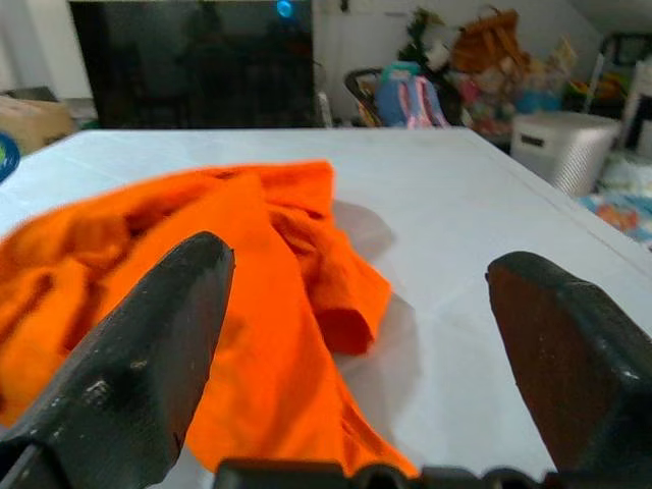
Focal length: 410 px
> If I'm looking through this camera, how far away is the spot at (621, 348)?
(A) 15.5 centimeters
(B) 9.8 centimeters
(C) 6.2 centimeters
(C)
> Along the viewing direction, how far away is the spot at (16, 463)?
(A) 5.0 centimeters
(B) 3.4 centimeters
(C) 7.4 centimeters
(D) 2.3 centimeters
(A)
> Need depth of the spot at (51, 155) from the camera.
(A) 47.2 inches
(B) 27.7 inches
(B)
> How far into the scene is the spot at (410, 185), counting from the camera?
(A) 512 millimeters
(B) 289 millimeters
(A)
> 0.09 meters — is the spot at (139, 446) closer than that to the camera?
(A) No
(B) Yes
(B)
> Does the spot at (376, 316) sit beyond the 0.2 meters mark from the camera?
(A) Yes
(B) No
(A)
